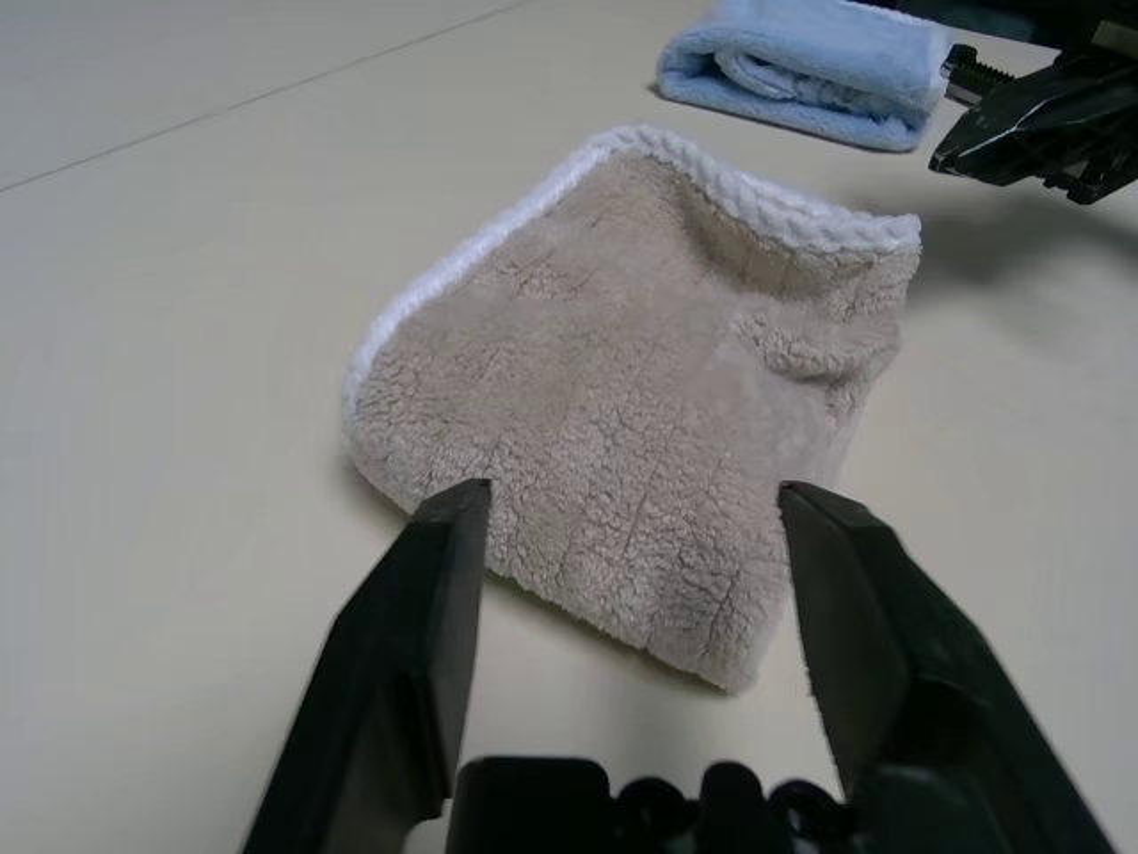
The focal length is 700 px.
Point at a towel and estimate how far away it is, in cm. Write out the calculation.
Pixel: (836, 70)
Opposite edges: (679, 34), (943, 93)
Size in pixels = √((943 − 679)² + (93 − 34)²) = 271 px
True size ≈ 15.6 cm
Depth = focal length × true size ÷ size in pixels = 700 × 15.6 ÷ 271 = 40.3 cm
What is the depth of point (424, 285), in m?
0.206
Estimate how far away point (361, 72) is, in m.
0.449
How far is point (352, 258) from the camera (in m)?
0.301
